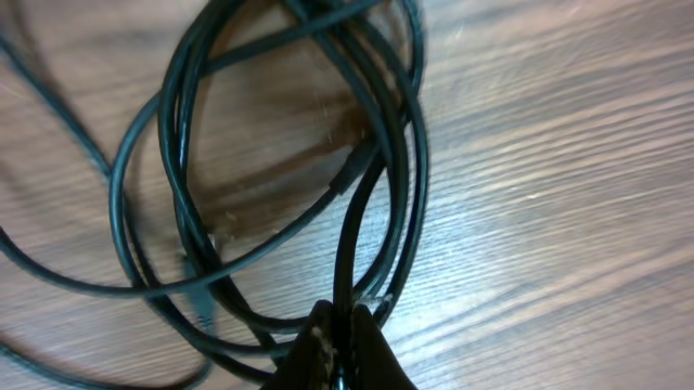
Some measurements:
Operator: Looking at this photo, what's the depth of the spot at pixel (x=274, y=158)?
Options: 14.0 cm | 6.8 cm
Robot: 14.0 cm
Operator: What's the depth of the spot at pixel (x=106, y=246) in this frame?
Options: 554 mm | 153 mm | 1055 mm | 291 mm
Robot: 153 mm
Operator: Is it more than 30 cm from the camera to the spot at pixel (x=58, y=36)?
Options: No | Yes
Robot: No
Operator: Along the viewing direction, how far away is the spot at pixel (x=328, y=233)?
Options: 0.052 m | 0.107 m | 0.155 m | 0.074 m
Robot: 0.155 m
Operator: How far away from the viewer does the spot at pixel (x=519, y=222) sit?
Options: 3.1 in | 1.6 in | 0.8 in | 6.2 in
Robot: 6.2 in
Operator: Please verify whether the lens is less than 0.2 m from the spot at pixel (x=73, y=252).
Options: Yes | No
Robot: Yes
